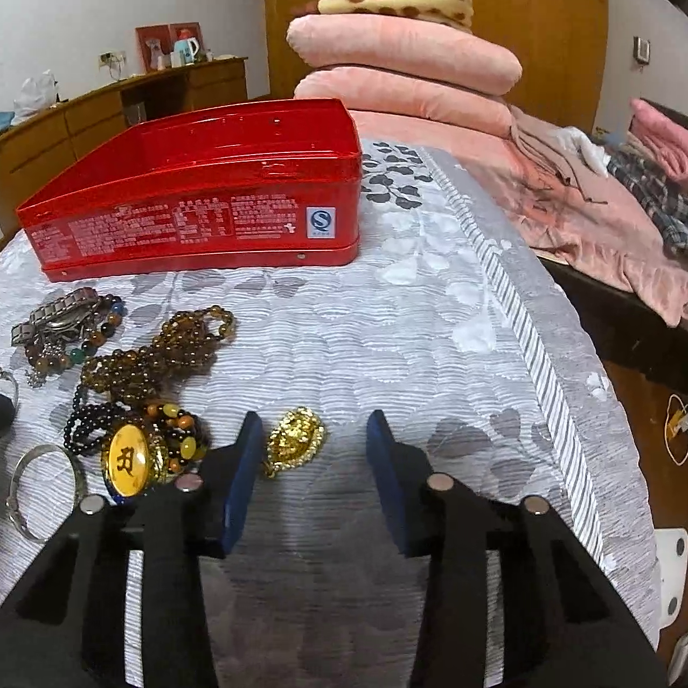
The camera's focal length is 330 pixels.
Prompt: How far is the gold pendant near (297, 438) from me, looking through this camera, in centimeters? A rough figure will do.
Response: around 12 centimeters

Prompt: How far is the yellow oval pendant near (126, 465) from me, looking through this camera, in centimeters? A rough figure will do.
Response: around 10 centimeters

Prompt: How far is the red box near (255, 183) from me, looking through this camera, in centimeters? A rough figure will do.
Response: around 15 centimeters

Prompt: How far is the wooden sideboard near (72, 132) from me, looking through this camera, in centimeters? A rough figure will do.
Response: around 103 centimeters

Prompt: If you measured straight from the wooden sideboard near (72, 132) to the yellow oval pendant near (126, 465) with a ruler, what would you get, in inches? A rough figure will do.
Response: around 70 inches

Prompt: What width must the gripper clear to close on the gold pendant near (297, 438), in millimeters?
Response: around 18 millimeters

